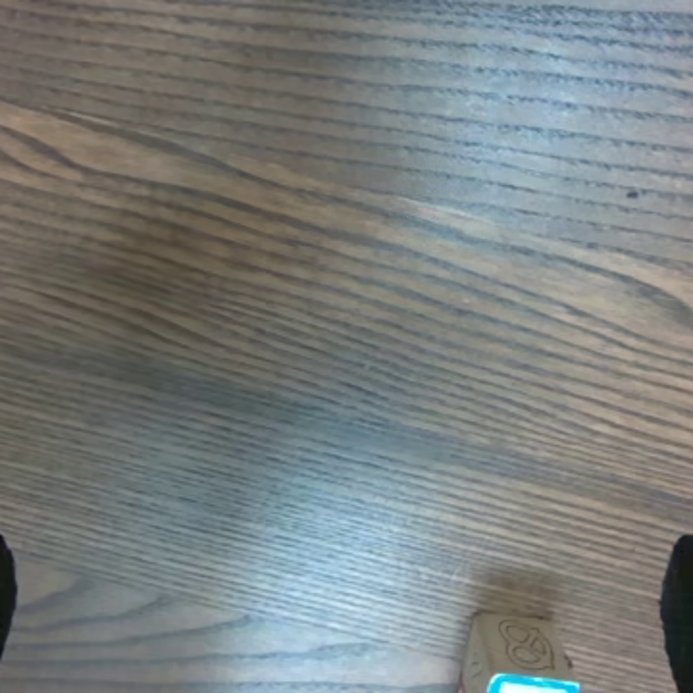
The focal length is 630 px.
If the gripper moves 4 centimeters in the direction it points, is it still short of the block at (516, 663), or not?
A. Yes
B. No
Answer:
A
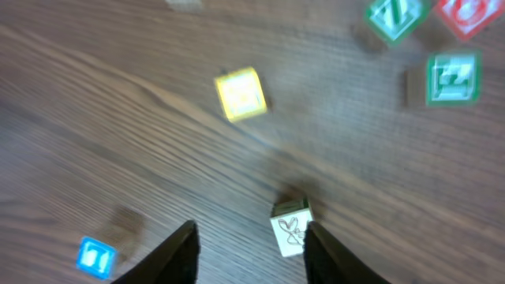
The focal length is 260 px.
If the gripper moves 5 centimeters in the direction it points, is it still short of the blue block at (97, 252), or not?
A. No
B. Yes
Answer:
B
